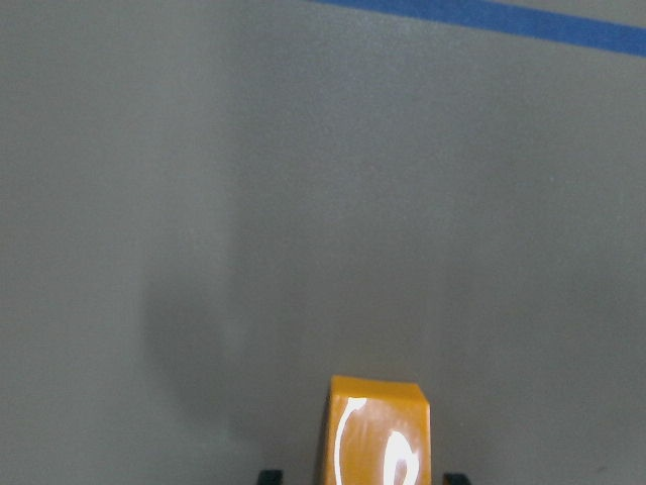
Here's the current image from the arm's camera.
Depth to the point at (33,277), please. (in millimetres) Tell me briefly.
Close to 168mm.
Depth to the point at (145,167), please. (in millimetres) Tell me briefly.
Close to 167mm.
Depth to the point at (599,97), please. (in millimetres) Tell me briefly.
Close to 166mm.
